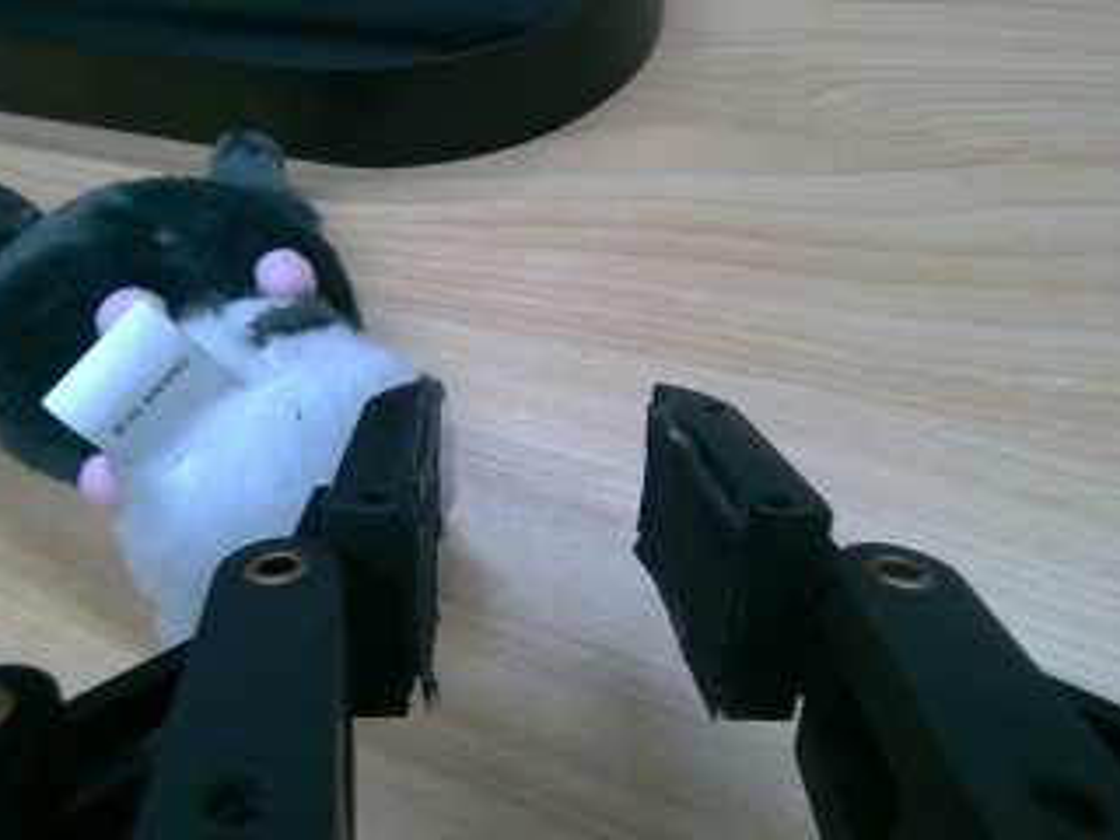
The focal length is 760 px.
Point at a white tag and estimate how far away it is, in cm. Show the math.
Position in the image: (145, 379)
Edges: (96, 445), (188, 335)
Span in the image = √((188 − 96)² + (445 − 335)²) = 143 px
True span ≈ 1.7 cm
Distance from the camera = focal length × true span ÷ span in the image = 760 × 1.7 ÷ 143 = 9.0 cm
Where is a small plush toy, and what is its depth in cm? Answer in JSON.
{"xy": [201, 253], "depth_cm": 11.6}
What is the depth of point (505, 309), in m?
0.18
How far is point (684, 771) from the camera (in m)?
0.12
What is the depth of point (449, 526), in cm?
14.6
